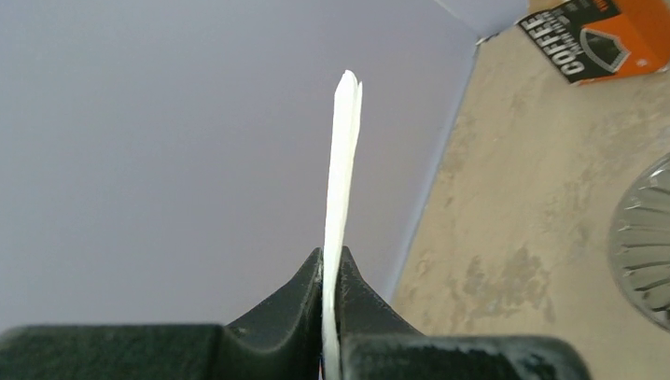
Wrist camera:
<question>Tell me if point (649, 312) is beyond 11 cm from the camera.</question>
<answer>Yes.</answer>
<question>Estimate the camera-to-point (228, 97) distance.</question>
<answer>68.1 cm.</answer>
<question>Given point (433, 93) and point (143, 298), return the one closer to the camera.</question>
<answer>Point (143, 298).</answer>
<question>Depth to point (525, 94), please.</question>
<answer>66.9 cm.</answer>
